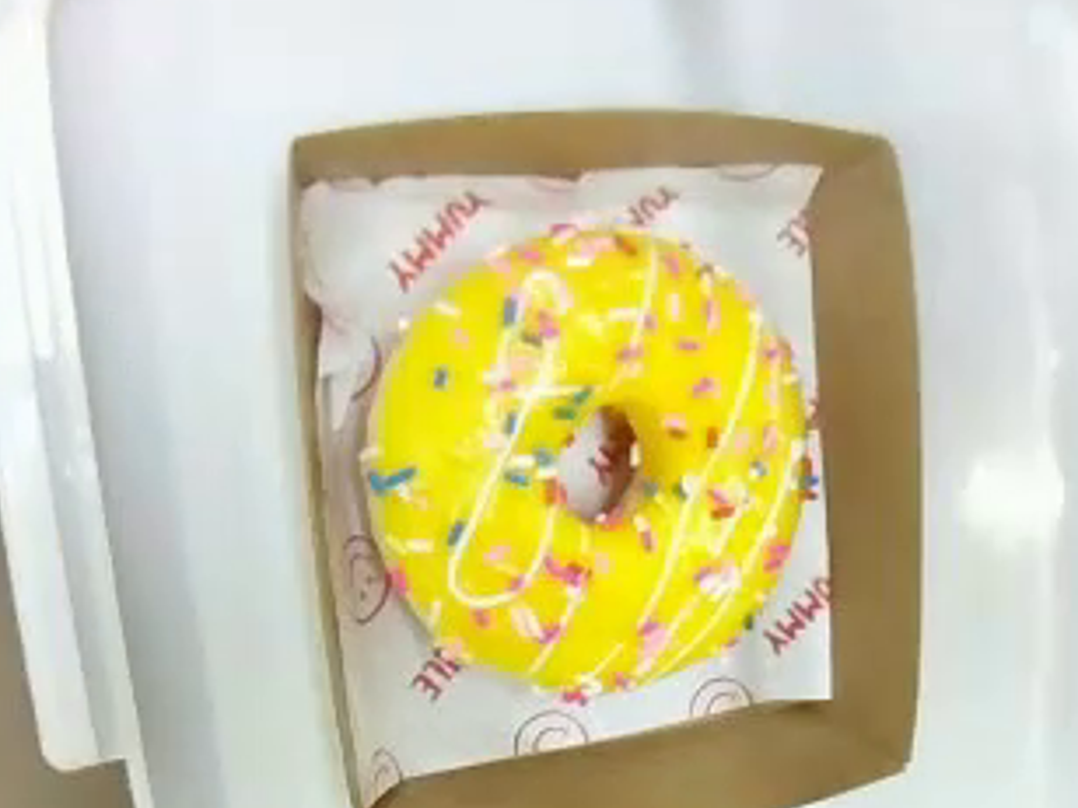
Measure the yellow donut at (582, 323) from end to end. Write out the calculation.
Actual size ~ 8.9 cm
Endpoints: (527, 681), (648, 236)
Size in pixels = sqrt((648 - 527)**2 + (681 - 236)**2) = 461 px
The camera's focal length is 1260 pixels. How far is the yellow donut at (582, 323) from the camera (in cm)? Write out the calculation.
Distance = focal length * actual size / size in pixels = 1260 * 8.9 / 461 = 24.3 cm
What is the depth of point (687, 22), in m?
0.263
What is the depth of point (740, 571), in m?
0.246
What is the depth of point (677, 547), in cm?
24.3
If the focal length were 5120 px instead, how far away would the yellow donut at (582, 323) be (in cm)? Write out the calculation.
Distance = focal length * actual size / size in pixels = 5120 * 8.9 / 461 = 98.8 cm
